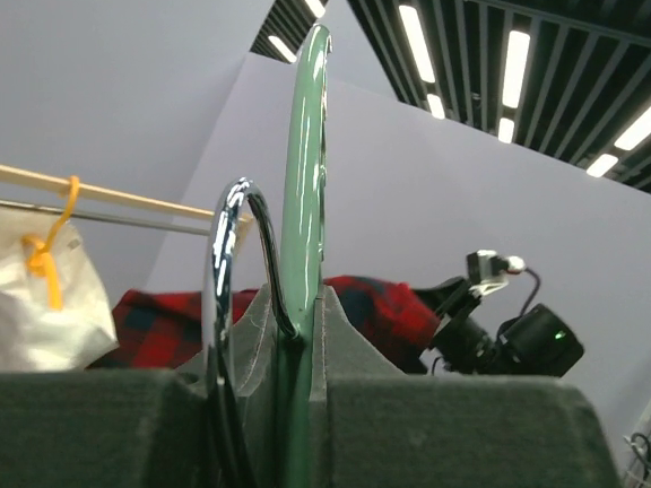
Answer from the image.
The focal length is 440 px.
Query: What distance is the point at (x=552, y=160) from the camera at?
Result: The point at (x=552, y=160) sits about 0.787m away.
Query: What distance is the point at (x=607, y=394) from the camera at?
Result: The point at (x=607, y=394) sits about 0.731m away.
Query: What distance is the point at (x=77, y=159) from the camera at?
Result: The point at (x=77, y=159) sits about 0.793m away.
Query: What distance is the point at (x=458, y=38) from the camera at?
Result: The point at (x=458, y=38) sits about 3.273m away.
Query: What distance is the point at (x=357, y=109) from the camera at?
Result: The point at (x=357, y=109) sits about 0.930m away.
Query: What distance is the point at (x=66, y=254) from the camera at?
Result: The point at (x=66, y=254) sits about 0.521m away.
